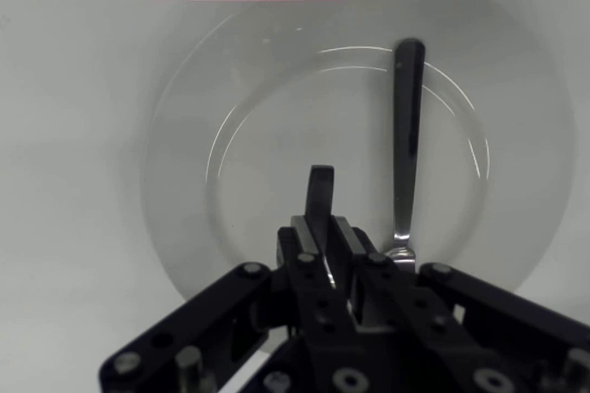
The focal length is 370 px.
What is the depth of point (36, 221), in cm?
27.3
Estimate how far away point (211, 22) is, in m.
0.219
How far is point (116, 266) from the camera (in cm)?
28.5
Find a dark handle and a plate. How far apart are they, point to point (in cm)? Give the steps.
Dark handle: pixel (410, 52), depth ≈ 20.0 cm
Plate: pixel (276, 101), depth ≈ 22.7 cm
Difference in the image plane ≈ 7.2 cm
Depth difference = 22.7 − 20.0 = 2.7 cm
Straight-line distance = √(difference in the image plane² + depth difference²) = √(7.2² + 2.7²) = 7.7 cm
